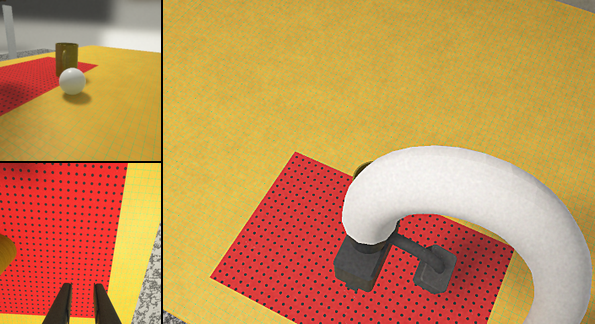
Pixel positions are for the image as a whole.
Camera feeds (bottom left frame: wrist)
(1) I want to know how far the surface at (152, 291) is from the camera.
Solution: Roughly 141.9 cm from the viewpoint.
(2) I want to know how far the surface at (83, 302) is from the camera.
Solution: Roughly 41.6 cm from the viewpoint.
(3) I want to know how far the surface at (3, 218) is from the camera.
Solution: Roughly 32.9 cm from the viewpoint.
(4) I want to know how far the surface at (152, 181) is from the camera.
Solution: Roughly 29.4 cm from the viewpoint.
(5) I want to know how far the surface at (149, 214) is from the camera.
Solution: Roughly 31.9 cm from the viewpoint.
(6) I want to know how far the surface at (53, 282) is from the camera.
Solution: Roughly 39.2 cm from the viewpoint.
